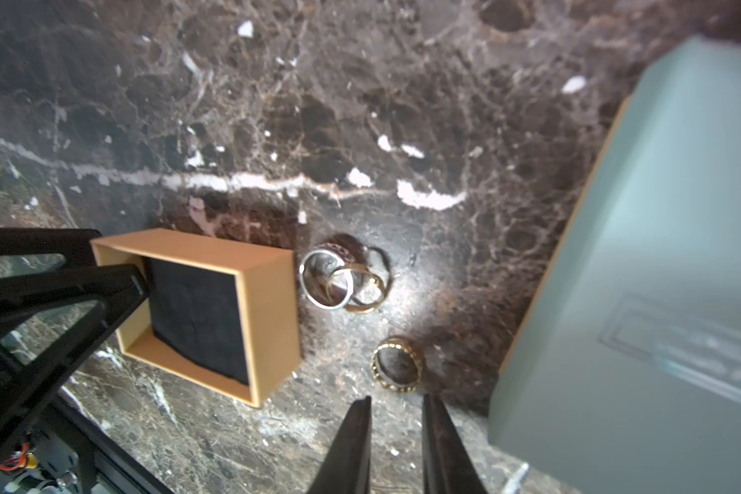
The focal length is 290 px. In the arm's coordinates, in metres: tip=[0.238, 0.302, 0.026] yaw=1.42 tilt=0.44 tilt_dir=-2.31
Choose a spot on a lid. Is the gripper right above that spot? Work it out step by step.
Lid: pixel (695, 254)
Where the gripper would land: (406, 388)
Gap right in the picture ~ 0.056 m
Gap up in the picture ~ 0.061 m
Picture right, in the arm's axes = (cos(yaw), sin(yaw)) = (cos(1.42), sin(1.42)) = (0.150, 0.989)
Picture up, in the arm's axes = (-sin(yaw), cos(yaw)) = (-0.989, 0.150)
Move = gap right * picture right + gap up * picture up = 0.056 * (0.150, 0.989) + 0.061 * (-0.989, 0.150) = (-0.052, 0.065) m
Target = tip + move = (0.238, 0.302) + (-0.052, 0.065) = (0.186, 0.367) m
Length of the move = sqrt((-0.052)**2 + 0.065**2) = 0.083 m
Lined up (within 0.02 m)? 0.083 >= 0.02, so no
